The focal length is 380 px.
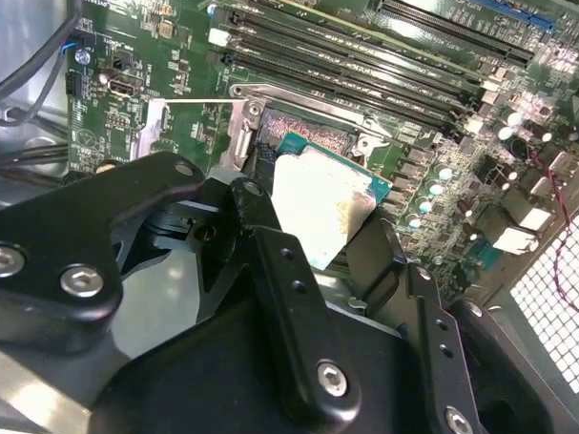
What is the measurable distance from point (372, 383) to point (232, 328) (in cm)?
3.0

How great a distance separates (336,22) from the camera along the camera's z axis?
0.645 feet

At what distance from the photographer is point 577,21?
0.486 feet

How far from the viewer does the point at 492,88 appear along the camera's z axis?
19.5cm

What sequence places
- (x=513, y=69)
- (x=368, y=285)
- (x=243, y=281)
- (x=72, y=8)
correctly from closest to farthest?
1. (x=243, y=281)
2. (x=368, y=285)
3. (x=72, y=8)
4. (x=513, y=69)

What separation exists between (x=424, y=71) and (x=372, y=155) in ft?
0.191

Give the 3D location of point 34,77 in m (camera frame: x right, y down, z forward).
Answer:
(-0.157, -0.086, 0.231)

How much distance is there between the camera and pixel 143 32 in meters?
0.204

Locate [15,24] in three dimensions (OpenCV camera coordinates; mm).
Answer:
(-157, -110, 215)

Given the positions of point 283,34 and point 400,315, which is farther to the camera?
point 283,34

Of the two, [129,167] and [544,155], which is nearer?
[129,167]

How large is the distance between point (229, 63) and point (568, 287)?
0.749 feet

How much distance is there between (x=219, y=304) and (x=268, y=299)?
24mm

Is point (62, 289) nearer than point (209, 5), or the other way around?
point (62, 289)

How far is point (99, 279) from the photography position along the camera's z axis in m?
0.062

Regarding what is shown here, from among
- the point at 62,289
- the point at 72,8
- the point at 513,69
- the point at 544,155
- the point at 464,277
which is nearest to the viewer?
the point at 62,289

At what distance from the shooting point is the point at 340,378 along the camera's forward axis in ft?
0.207

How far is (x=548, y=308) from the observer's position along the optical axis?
22.3cm

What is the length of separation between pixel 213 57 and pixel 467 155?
0.546ft

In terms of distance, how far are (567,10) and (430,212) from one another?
5.77 inches

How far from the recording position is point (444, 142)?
236 mm

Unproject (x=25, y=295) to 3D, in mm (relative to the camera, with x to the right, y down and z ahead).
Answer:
(-38, 11, 54)

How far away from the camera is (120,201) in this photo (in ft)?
0.265
